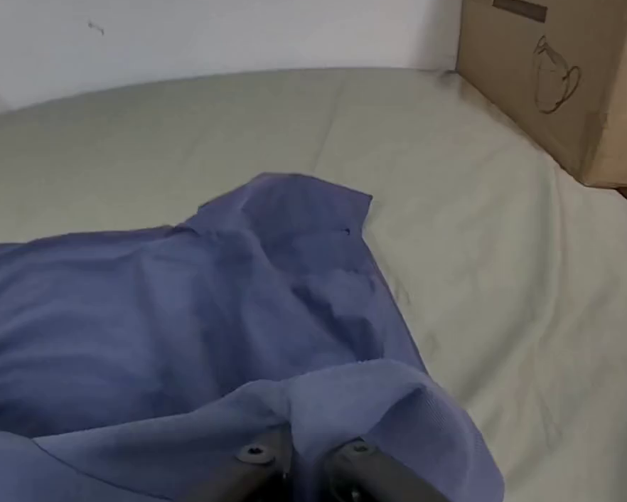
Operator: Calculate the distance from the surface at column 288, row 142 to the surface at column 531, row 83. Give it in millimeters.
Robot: 442
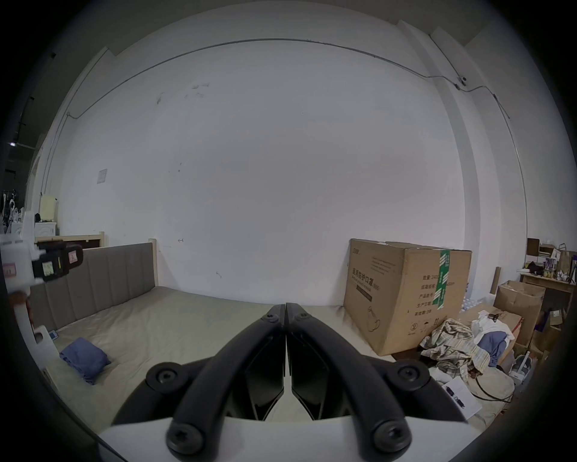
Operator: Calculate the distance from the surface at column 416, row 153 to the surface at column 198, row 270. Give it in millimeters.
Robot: 2080
